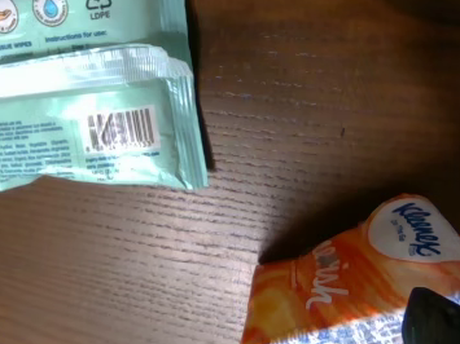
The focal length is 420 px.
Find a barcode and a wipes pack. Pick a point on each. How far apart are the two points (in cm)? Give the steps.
Barcode: at (118, 131), depth: about 15.3 cm
Wipes pack: at (83, 114), depth: about 15.2 cm
Gap across the image: about 1.4 cm
Depth gap = 15.3 - 15.2 = 0.1 cm
Total distance = sqrt(gap across the image^2 + depth gap^2) = sqrt(1.4^2 + 0.1^2) = 1.4 cm
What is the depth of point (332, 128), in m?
0.150
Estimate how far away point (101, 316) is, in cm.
20.6
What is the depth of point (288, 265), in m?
0.151
